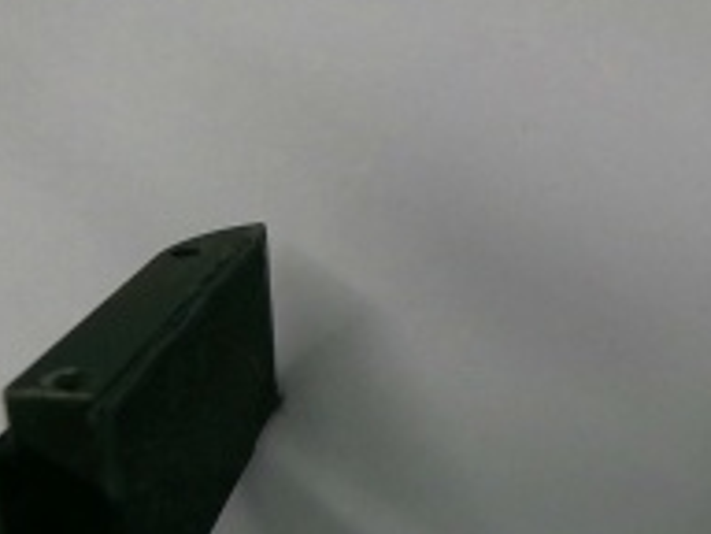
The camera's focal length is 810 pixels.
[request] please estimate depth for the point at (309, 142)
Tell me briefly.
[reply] The range from the camera to the point at (309, 142) is 4.8 inches.
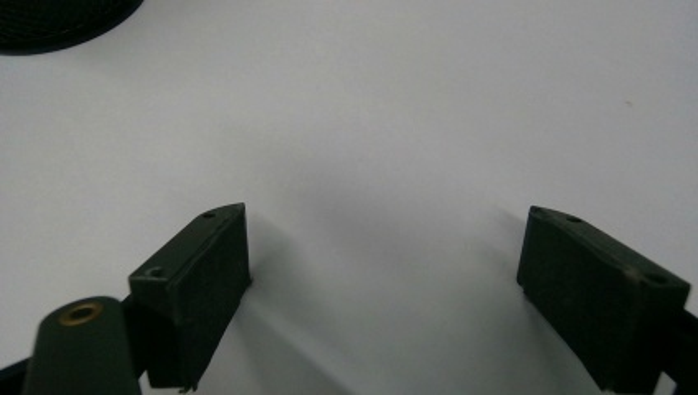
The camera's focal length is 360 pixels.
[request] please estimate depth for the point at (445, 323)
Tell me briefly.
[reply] The range from the camera to the point at (445, 323) is 3.8 inches.
